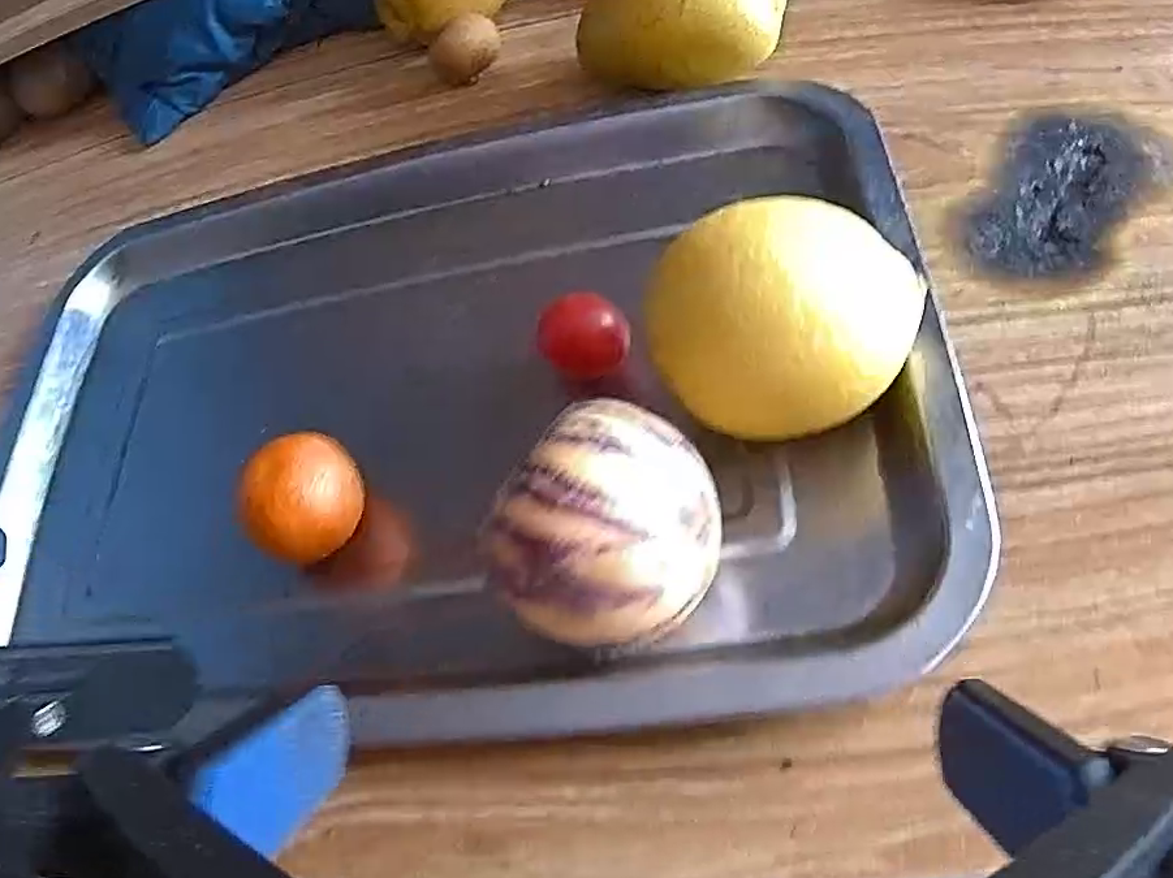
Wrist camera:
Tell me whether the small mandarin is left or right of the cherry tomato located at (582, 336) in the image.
left
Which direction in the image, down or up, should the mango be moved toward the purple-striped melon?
down
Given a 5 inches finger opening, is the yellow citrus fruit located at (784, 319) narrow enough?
yep
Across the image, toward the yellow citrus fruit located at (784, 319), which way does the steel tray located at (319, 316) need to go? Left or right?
right
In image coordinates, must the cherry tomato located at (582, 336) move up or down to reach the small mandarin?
down
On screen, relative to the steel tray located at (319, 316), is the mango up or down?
up
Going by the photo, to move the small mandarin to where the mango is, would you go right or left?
right
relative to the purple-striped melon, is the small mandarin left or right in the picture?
left
